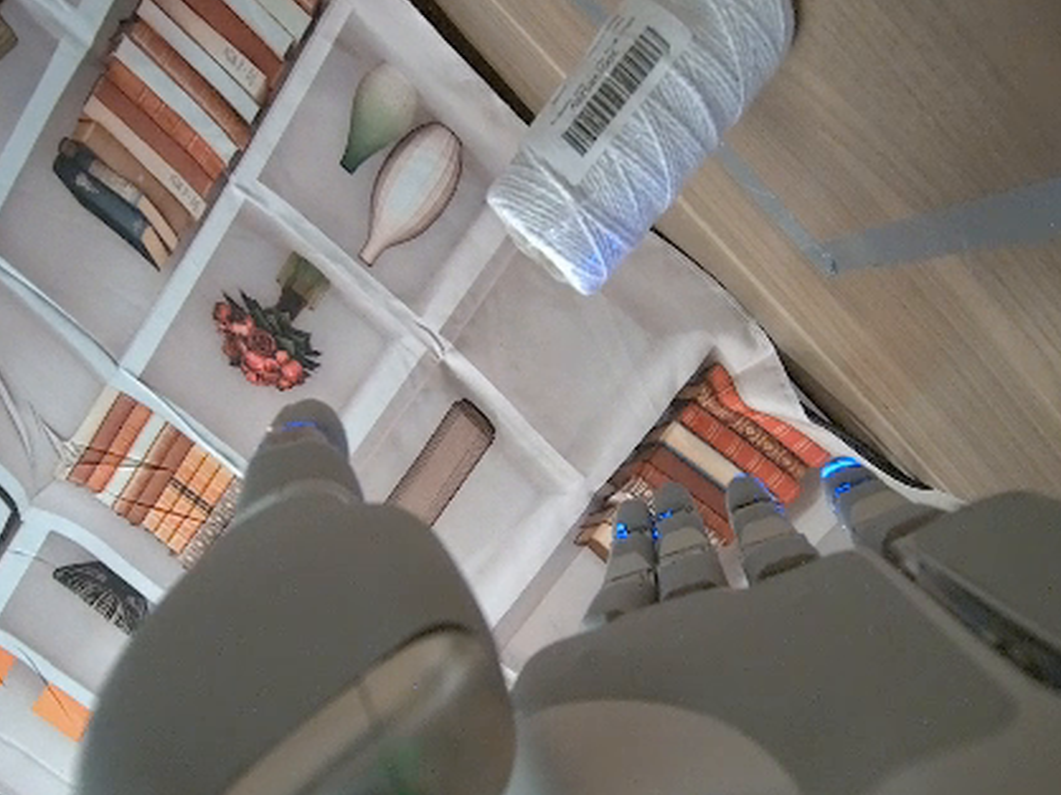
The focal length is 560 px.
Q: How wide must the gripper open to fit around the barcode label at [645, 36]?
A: 0.8 inches.
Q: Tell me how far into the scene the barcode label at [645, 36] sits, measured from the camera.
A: 6.5 inches.
